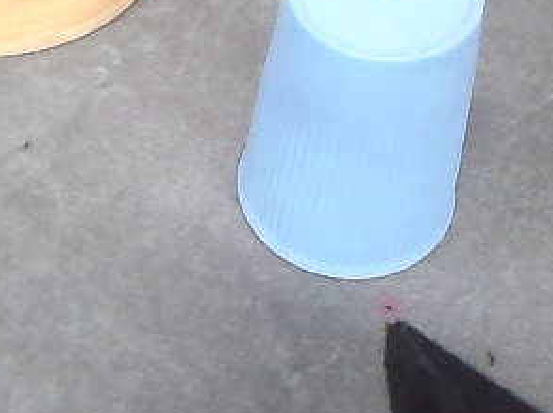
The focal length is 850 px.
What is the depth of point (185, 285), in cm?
31.5
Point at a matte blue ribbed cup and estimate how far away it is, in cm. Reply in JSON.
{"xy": [350, 163], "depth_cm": 26.9}
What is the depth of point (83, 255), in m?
0.324
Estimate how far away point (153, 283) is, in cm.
31.6
